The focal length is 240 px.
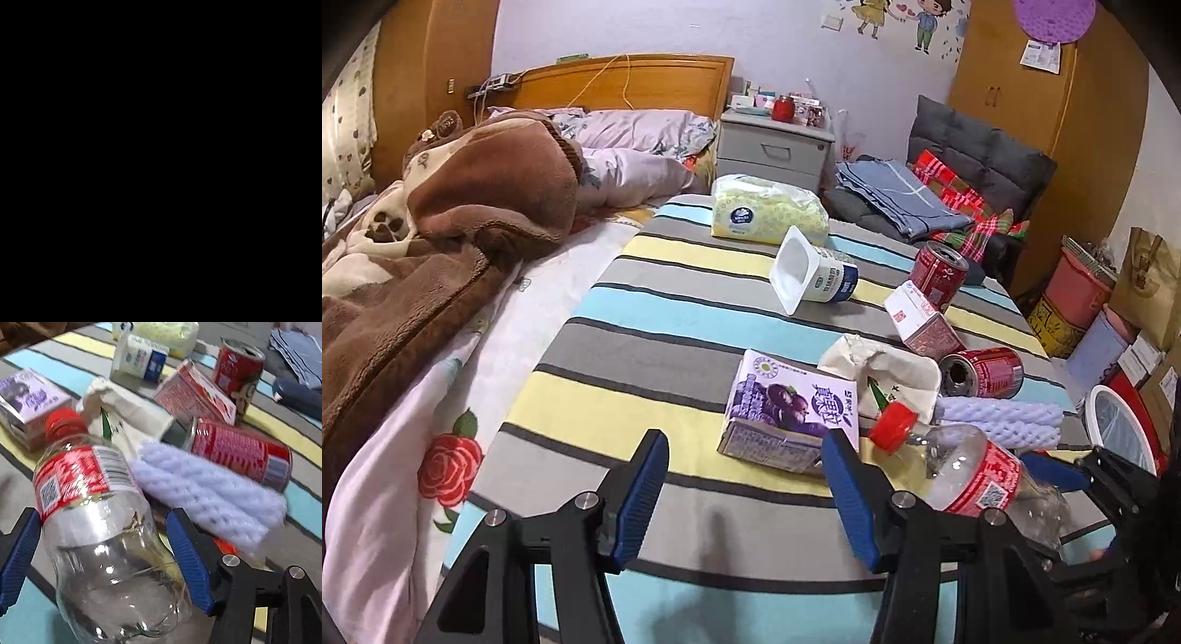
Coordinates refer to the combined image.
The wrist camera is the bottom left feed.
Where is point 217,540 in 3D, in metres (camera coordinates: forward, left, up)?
(0.145, -0.036, -0.035)

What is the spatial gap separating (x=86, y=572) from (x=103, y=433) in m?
0.121

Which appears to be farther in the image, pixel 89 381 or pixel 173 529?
pixel 89 381

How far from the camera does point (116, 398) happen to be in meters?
0.188

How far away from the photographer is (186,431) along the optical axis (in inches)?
8.77

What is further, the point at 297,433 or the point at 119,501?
the point at 297,433

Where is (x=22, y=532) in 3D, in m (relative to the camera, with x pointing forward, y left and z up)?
(0.085, 0.055, -0.022)

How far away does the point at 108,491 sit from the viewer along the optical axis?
10.9 cm

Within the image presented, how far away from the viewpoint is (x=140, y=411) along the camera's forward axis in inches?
7.62

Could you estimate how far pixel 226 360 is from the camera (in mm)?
226

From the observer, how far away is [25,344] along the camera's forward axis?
1.580 feet

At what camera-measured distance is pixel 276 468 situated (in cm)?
16.9

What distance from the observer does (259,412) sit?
0.976ft

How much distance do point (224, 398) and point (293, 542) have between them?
0.146m

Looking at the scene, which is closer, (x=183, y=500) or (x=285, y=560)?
(x=183, y=500)

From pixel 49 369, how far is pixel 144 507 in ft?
0.844

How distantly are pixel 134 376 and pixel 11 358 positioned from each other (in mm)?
193
